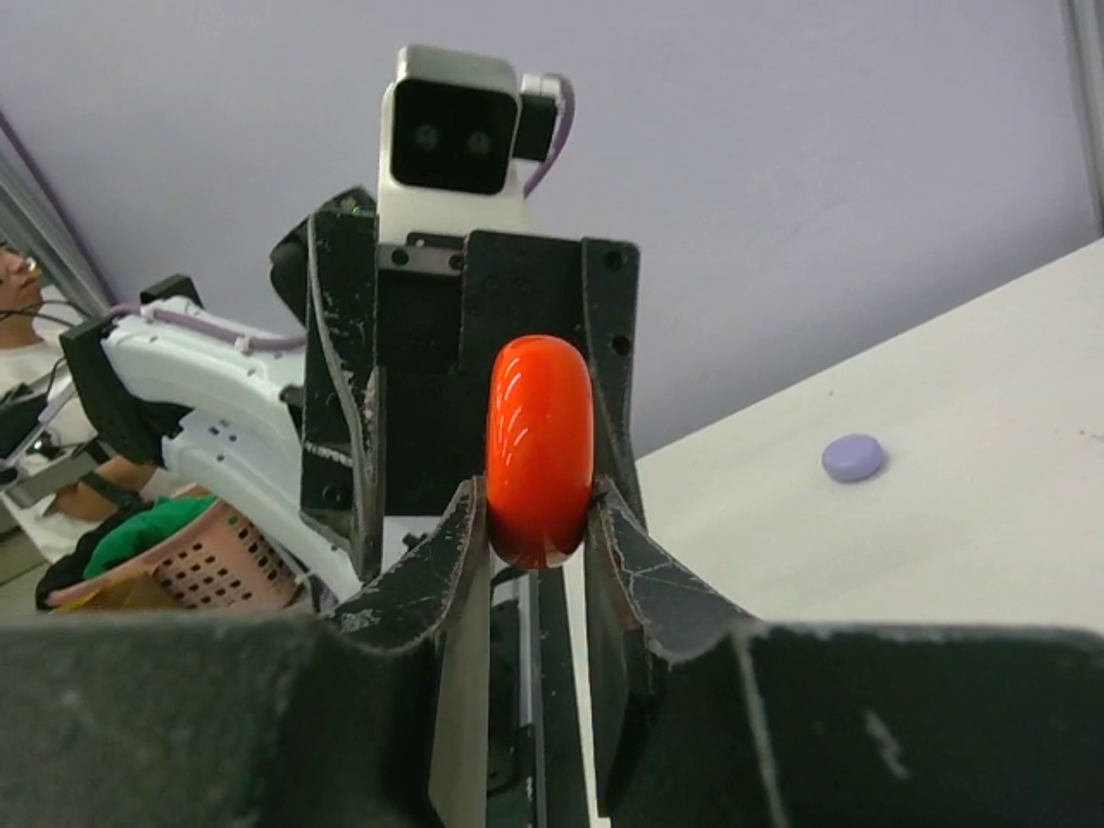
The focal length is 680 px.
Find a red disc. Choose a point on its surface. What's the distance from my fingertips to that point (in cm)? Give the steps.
Where the fingertips would meet: pixel (543, 492), depth ≈ 14.9 cm
Red disc: pixel (542, 404), depth ≈ 12.2 cm
Ahead = object depth - fingertip depth = 12.2 - 14.9 = -2.7 cm
Right of the fingertips ≈ 0.0 cm
Down from the fingertips ≈ -1.9 cm
Distance = sqrt(ahead^2 + right^2 + down^2) = sqrt((-2.7)^2 + 0.0^2 + (-1.9)^2) = 3.3 cm
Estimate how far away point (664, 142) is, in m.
0.682
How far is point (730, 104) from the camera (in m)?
0.669
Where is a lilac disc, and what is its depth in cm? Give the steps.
Pixel: (853, 457)
Opposite edges: (826, 471), (878, 445)
Size in the image = sqrt((878 - 826)^2 + (471 - 445)^2) = 58 px
True size ≈ 4.7 cm
Distance from the camera = focal length * true size / size in the image = 680 * 4.7 / 58 = 55.1 cm
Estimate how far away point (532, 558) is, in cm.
12.7
